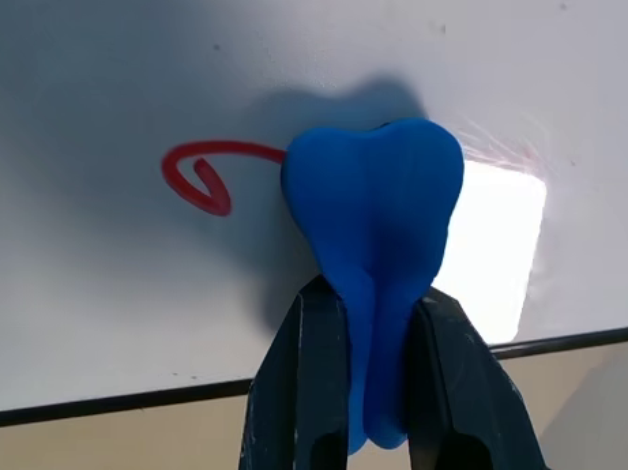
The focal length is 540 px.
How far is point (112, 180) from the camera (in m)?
0.119
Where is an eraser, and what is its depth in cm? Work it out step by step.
Pixel: (372, 220)
Endpoints: (368, 131), (401, 443)
Size in pixels = √((401 - 368)² + (443 - 131)²) = 314 px
Real size ≈ 6.6 cm
Distance = focal length · real size / size in pixels = 540 · 6.6 / 314 = 11.4 cm
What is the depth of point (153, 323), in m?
0.137
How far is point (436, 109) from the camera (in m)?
0.120
